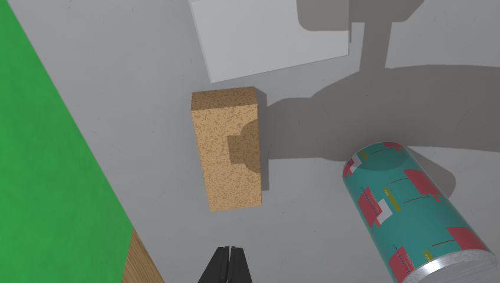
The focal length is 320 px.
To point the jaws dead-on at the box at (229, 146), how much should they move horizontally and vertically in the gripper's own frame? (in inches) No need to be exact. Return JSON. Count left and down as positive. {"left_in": 0, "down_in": -1}
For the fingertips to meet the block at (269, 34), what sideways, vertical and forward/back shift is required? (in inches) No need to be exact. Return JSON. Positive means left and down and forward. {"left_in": -1, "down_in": -4, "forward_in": 2}
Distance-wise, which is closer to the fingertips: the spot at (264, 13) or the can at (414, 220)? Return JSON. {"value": "spot at (264, 13)"}
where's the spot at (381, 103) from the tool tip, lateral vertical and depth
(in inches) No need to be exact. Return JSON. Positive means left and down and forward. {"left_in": -5, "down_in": -2, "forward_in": 5}
